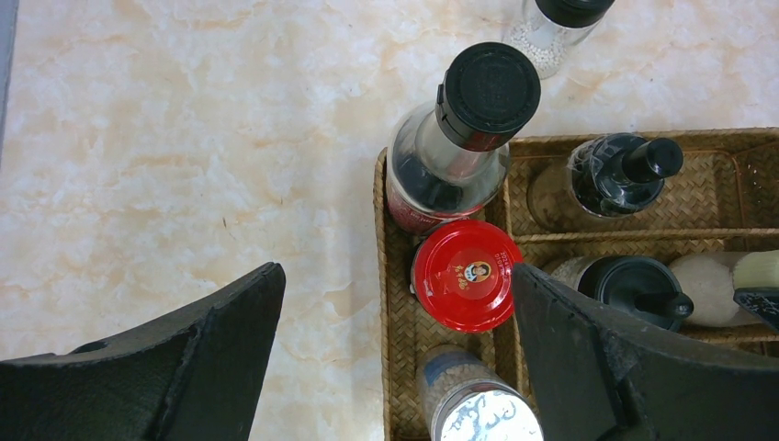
Operator: In which direction and by how much should the end effector translate sideways to align with the red lid, in inches? Answer in a sentence.
Robot: In the left-right direction, the red lid is displaced from the claw by 1.7 inches to the right.
Operator: Are your fingers closer to the tray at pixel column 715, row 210 or the tall bottle at pixel column 447, row 155? Answer in a sentence.
Robot: Comparing the tray with the tall bottle at pixel column 447, row 155, the fingertips are nearer to the tall bottle.
Operator: Would the hand remain short of the red lid following a 1 inch forward move along its axis? (Y/N)
Robot: Y
